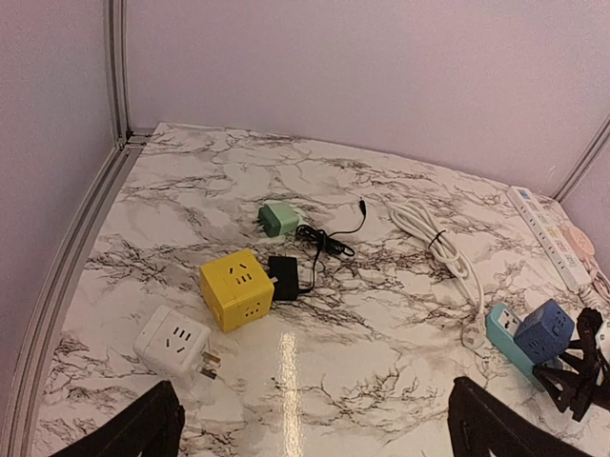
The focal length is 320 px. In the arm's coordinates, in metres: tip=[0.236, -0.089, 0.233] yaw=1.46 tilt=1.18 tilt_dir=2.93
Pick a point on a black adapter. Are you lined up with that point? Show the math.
Black adapter: pixel (282, 267)
Where the gripper would land if lowered vertically: (259, 450)
Error right in the image ≈ 0.011 m
Error up in the image ≈ 0.208 m
Image right, in the arm's axes = (cos(yaw), sin(yaw)) = (cos(1.46), sin(1.46)) = (0.111, 0.994)
Image up, in the arm's axes = (-sin(yaw), cos(yaw)) = (-0.994, 0.111)
Move = error right × image right + error up × image up = 0.011 × (0.111, 0.994) + 0.208 × (-0.994, 0.111) = (-0.206, 0.034) m
Goal = tip + move = (0.236, -0.089) + (-0.206, 0.034) = (0.030, -0.055) m
Length of the move = √((-0.206)² + 0.034²) = 0.209 m
Lined up (within 0.02 m)? 0.209 ≥ 0.02, so no
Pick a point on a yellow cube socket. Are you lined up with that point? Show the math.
Yellow cube socket: pixel (235, 285)
Where the gripper would land if lowered vertically: (259, 450)
Error right in the image ≈ -0.038 m
Error up in the image ≈ 0.152 m
Image right, in the arm's axes = (cos(yaw), sin(yaw)) = (cos(1.46), sin(1.46)) = (0.111, 0.994)
Image up, in the arm's axes = (-sin(yaw), cos(yaw)) = (-0.994, 0.111)
Move = error right × image right + error up × image up = -0.038 × (0.111, 0.994) + 0.152 × (-0.994, 0.111) = (-0.155, -0.021) m
Goal = tip + move = (0.236, -0.089) + (-0.155, -0.021) = (0.081, -0.110) m
Length of the move = √((-0.155)² + (-0.021)²) = 0.156 m
Lined up (within 0.02 m)? 0.156 ≥ 0.02, so no
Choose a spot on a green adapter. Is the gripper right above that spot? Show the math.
Green adapter: pixel (278, 218)
Where the gripper would land if lowered vertically: (259, 450)
Error right in the image ≈ 0.002 m
Error up in the image ≈ 0.285 m
Image right, in the arm's axes = (cos(yaw), sin(yaw)) = (cos(1.46), sin(1.46)) = (0.111, 0.994)
Image up, in the arm's axes = (-sin(yaw), cos(yaw)) = (-0.994, 0.111)
Move = error right × image right + error up × image up = 0.002 × (0.111, 0.994) + 0.285 × (-0.994, 0.111) = (-0.283, 0.034) m
Goal = tip + move = (0.236, -0.089) + (-0.283, 0.034) = (-0.047, -0.055) m
Length of the move = √((-0.283)² + 0.034²) = 0.285 m
Lined up (within 0.02 m)? 0.285 ≥ 0.02, so no
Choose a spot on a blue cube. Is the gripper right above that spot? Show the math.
Blue cube: pixel (543, 335)
Where the gripper would land if lowered vertically: (259, 450)
Error right in the image ≈ 0.343 m
Error up in the image ≈ 0.101 m
Image right, in the arm's axes = (cos(yaw), sin(yaw)) = (cos(1.46), sin(1.46)) = (0.111, 0.994)
Image up, in the arm's axes = (-sin(yaw), cos(yaw)) = (-0.994, 0.111)
Move = error right × image right + error up × image up = 0.343 × (0.111, 0.994) + 0.101 × (-0.994, 0.111) = (-0.062, 0.352) m
Goal = tip + move = (0.236, -0.089) + (-0.062, 0.352) = (0.174, 0.263) m
Length of the move = √((-0.062)² + 0.352²) = 0.357 m
Lined up (within 0.02 m)? 0.357 ≥ 0.02, so no
